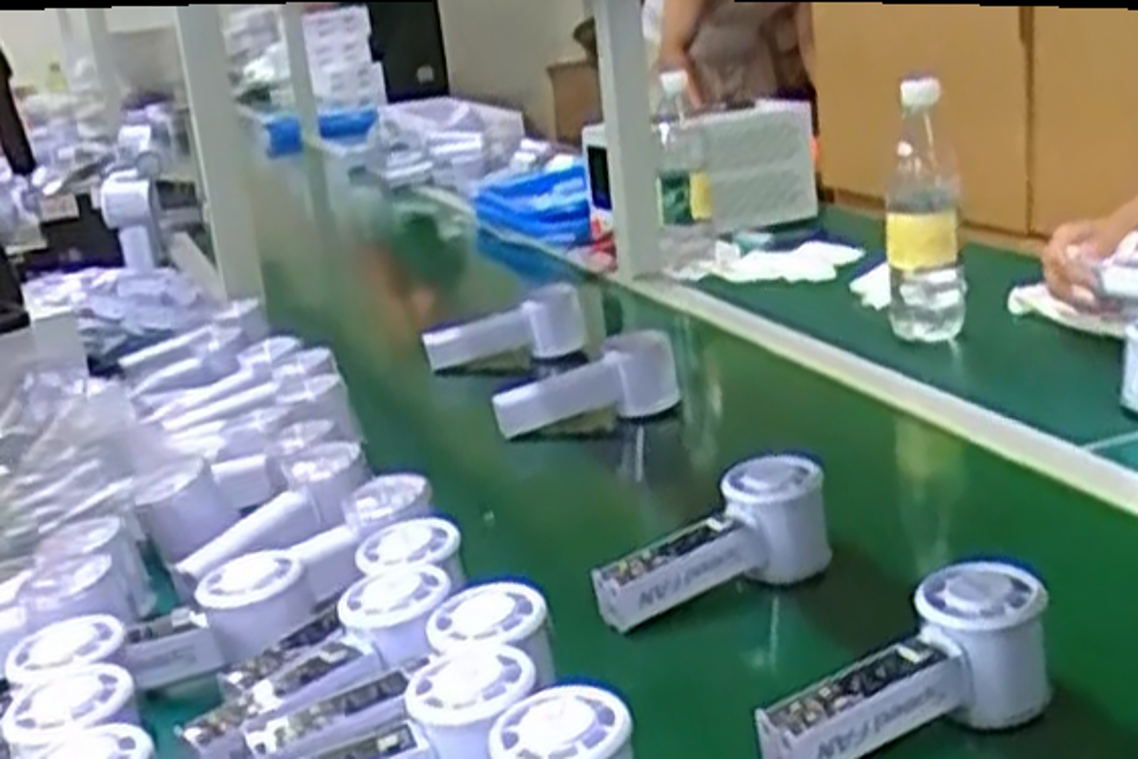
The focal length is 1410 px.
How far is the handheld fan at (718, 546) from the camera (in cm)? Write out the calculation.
Edge pixels: (590, 573), (826, 505)
True size ≈ 14.1 cm
Size in pixels = √((826 - 590)² + (573 - 505)²) = 246 px
Distance = focal length · true size / size in pixels = 1410 · 14.1 / 246 = 80.8 cm
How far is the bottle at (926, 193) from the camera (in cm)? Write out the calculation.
Edge pixels: (916, 77), (929, 343)
True size ≈ 24.2 cm
Size in pixels = √((929 - 916)² + (343 - 77)²) = 266 px
Distance = focal length · true size / size in pixels = 1410 · 24.2 / 266 = 128.3 cm
